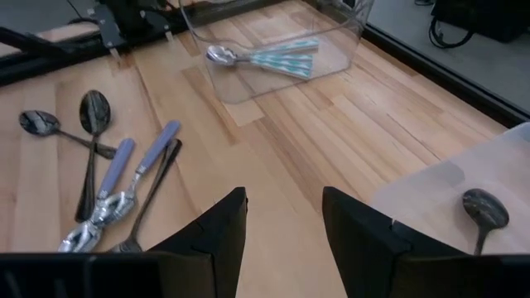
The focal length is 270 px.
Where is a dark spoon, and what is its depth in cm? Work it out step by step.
Position in the image: (484, 208)
Edges: (475, 221), (508, 214)
Size in the image = sqrt((508 - 475)**2 + (221 - 214)**2) = 34 px
Actual size ~ 3.4 cm
Depth = focal length * actual size / size in the image = 270 * 3.4 / 34 = 27.0 cm
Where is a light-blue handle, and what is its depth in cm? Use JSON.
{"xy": [126, 147], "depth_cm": 35.1}
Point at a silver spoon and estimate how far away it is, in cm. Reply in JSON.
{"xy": [124, 245], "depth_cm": 27.1}
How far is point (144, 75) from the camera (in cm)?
46.5
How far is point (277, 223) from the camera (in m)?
0.281
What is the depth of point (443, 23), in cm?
202.0
